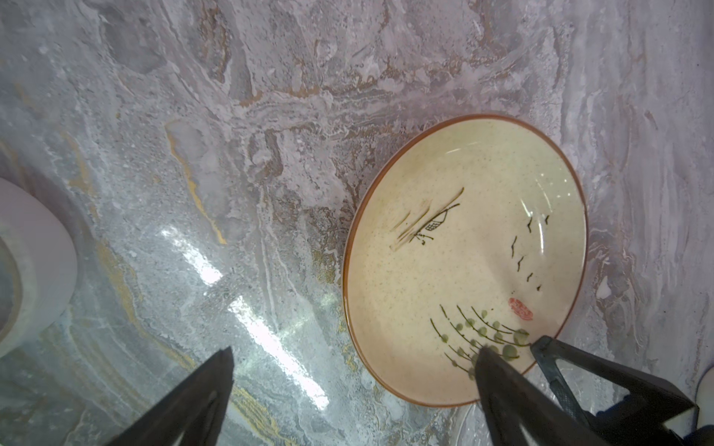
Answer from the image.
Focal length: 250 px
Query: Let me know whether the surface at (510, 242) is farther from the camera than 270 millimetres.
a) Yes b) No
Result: b)
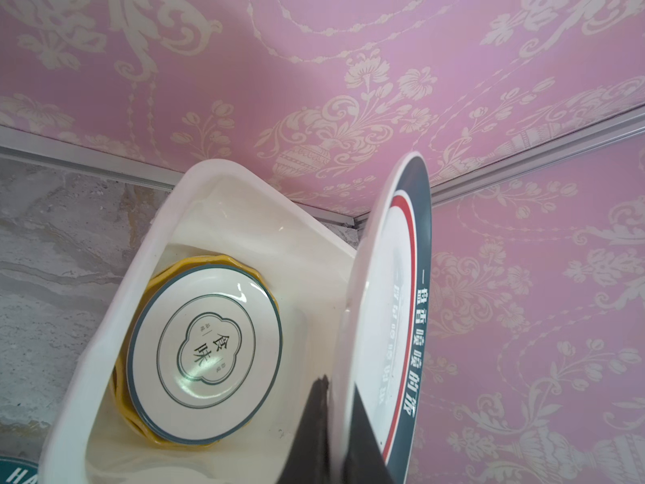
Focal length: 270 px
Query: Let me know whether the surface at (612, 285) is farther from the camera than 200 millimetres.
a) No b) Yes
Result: b)
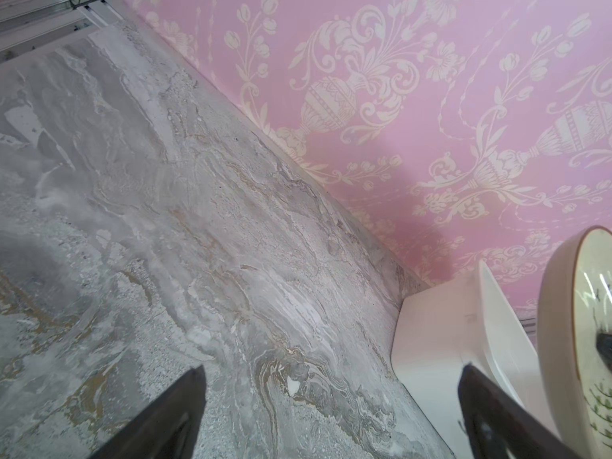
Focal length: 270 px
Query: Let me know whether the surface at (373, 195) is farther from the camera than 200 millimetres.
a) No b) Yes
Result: b)
